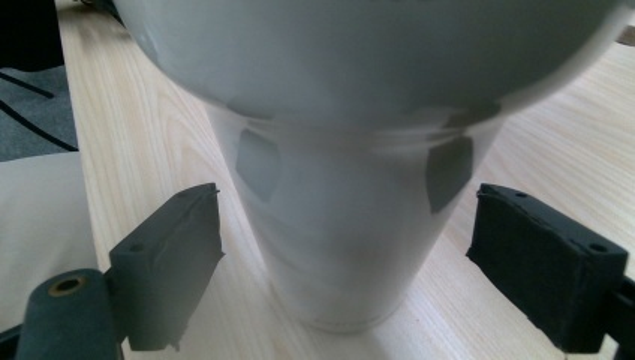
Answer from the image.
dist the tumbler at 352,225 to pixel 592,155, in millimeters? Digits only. 241
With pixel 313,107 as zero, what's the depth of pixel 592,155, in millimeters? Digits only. 176
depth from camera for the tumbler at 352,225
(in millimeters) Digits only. 95
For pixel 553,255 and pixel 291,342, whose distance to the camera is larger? pixel 291,342
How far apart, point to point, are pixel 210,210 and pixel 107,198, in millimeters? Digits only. 180
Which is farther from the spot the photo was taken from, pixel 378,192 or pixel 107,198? pixel 107,198
